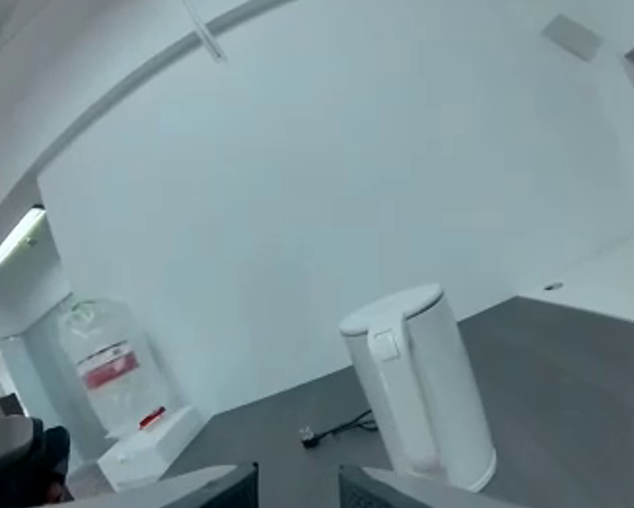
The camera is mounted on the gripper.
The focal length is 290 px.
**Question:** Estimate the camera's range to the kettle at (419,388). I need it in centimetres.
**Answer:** approx. 22.4 centimeters

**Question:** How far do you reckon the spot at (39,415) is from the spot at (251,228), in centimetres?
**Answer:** approx. 485.5 centimeters

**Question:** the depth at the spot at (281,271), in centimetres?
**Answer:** approx. 95.1 centimeters

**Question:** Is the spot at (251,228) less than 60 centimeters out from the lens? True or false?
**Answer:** false

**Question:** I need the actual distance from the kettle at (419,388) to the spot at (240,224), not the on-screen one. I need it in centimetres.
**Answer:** approx. 84.7 centimeters

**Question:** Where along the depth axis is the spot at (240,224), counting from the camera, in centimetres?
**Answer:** approx. 97.0 centimeters

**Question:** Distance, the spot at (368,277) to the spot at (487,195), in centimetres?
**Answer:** approx. 47.6 centimeters

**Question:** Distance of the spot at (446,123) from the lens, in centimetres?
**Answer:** approx. 93.6 centimeters

